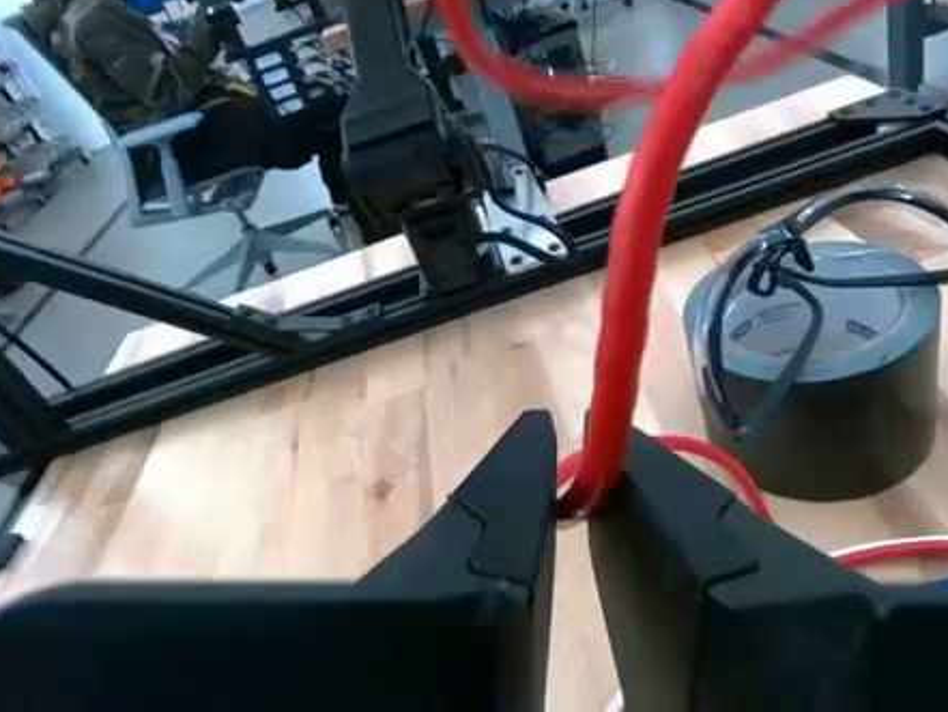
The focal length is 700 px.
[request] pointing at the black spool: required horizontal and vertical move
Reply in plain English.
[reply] 12.8 cm to the right and 9.2 cm down in the gripper's frame.
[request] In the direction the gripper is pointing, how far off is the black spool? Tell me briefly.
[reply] About 15.5 cm, forward only.
